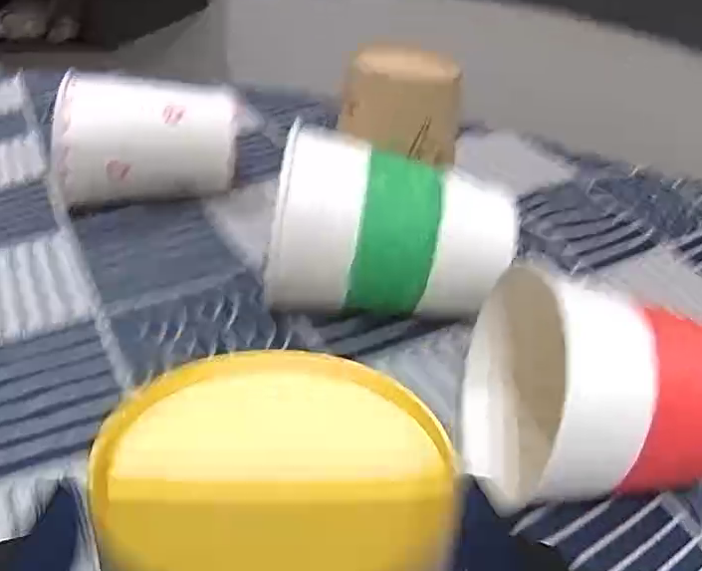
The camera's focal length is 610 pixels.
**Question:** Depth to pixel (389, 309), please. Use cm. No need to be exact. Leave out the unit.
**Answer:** 24

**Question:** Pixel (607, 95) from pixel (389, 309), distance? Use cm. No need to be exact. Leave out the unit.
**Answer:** 80

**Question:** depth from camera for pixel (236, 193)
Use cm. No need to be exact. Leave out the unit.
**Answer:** 33

